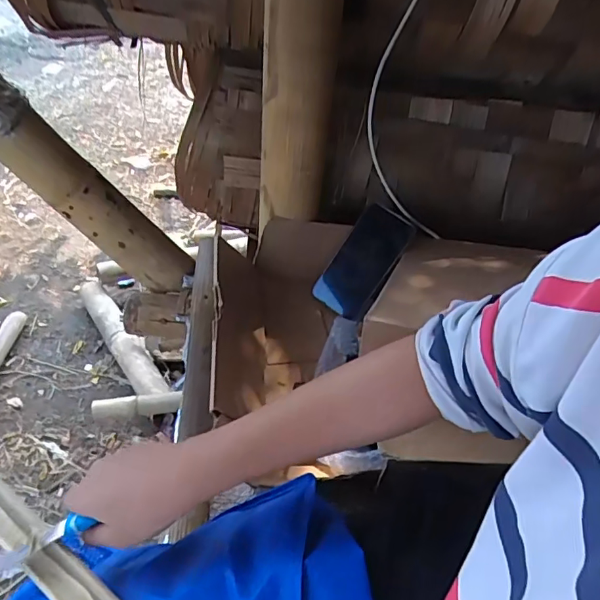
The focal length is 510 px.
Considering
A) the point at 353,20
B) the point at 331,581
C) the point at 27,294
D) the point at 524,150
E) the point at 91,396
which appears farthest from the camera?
the point at 27,294

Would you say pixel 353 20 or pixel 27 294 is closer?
pixel 353 20

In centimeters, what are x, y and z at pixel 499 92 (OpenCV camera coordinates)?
(29.1, -30.3, 73.8)

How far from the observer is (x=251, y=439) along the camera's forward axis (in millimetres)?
397

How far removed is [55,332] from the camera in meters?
1.493

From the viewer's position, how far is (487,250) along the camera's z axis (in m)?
0.698

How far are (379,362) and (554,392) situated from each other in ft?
0.506

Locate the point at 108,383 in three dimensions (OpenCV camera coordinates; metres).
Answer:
(-0.525, 0.228, 1.389)

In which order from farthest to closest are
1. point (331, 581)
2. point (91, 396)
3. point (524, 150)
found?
point (91, 396), point (524, 150), point (331, 581)

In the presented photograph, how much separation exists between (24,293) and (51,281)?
88mm

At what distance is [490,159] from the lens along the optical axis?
2.571 feet

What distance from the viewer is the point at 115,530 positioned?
0.386 metres

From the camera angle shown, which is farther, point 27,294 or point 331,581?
point 27,294

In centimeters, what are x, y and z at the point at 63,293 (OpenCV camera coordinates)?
(-74.8, -2.2, 159.9)

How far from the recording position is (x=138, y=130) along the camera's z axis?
216.2cm

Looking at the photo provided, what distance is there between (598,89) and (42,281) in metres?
1.556

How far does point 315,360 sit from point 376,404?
0.294m

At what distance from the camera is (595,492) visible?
9.89 inches

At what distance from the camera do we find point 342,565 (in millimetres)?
369

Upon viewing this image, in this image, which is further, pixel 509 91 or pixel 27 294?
pixel 27 294

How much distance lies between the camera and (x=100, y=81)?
231.6 cm

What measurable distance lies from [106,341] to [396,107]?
1.058 m

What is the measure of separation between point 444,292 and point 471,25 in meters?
0.368
